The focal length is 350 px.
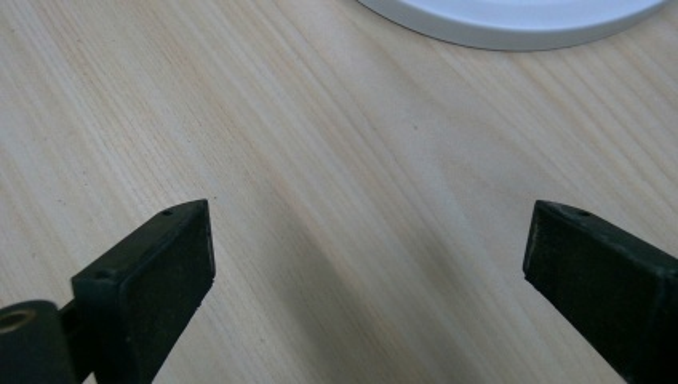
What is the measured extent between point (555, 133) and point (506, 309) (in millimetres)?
70

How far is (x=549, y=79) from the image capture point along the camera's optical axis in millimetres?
138

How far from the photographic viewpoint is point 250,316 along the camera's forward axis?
0.124 m

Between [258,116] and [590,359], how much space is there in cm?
15.0

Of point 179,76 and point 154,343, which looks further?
point 179,76

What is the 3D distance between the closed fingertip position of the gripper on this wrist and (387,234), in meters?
0.021

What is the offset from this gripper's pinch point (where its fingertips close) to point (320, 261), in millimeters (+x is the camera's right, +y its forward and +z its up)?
(-15, 14, -19)

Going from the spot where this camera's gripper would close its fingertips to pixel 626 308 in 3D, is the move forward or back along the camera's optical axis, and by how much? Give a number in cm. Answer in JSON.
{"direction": "back", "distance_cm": 4.8}

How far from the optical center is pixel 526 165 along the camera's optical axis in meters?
0.133

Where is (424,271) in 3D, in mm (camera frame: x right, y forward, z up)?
(31, 126, -29)

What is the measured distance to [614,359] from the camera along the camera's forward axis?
6.7cm

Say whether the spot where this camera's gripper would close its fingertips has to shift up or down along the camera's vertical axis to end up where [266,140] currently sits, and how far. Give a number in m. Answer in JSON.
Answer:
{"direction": "up", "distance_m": 0.027}

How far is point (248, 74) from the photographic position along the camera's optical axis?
0.139 metres

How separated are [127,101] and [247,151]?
5.3cm

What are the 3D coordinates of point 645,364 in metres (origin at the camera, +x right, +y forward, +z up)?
(0.054, 0.061, -0.030)

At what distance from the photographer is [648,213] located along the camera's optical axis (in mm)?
129

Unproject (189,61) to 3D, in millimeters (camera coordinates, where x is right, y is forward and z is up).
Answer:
(-60, 140, 53)

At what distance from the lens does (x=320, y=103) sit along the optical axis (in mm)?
137

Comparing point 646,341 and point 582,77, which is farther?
point 582,77

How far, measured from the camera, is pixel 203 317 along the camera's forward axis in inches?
4.84

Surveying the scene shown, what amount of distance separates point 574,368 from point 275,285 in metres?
0.109

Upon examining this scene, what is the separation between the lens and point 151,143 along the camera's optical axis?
5.29 inches

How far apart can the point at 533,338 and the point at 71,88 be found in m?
0.200

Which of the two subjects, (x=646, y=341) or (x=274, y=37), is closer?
(x=646, y=341)
